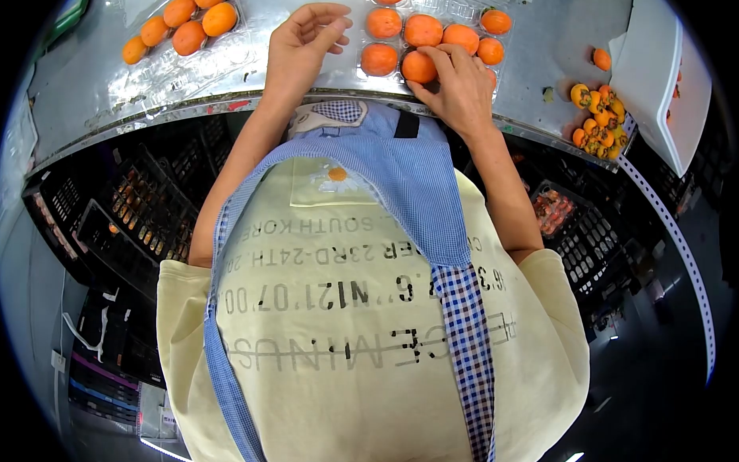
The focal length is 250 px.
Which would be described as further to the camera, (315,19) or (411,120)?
(411,120)

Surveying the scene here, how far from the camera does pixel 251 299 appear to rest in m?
0.12

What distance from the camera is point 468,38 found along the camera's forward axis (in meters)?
0.23

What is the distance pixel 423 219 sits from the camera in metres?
0.15

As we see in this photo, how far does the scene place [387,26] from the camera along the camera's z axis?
0.22 metres

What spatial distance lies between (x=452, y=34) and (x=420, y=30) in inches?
1.89

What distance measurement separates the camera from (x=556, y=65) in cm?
28.0

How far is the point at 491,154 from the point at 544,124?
9.76 inches

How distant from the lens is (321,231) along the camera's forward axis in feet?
0.50

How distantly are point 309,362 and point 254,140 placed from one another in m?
0.20

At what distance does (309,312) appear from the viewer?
126 millimetres

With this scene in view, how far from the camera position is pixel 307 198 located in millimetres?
162

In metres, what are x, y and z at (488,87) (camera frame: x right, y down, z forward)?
(0.149, -0.177, 0.239)

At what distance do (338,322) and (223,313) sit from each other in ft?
0.24

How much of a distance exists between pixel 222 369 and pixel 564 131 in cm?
68.5

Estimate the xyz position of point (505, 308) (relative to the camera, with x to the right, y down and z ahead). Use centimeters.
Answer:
(8.8, 5.0, 13.6)

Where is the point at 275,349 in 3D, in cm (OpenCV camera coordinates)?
(-5.1, 6.4, 11.5)

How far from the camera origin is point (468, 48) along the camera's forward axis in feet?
0.79

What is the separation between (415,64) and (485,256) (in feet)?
0.84
